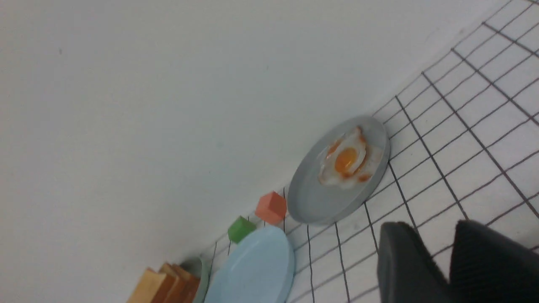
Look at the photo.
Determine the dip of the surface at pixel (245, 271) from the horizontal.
8 degrees.
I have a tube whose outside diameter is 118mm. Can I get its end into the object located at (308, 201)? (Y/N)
Y.
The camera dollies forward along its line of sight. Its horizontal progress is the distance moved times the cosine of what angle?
20 degrees.
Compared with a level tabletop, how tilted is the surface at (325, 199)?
0 degrees.
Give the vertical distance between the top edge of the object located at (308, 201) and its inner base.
19mm.
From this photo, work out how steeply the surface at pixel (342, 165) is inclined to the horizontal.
15 degrees.
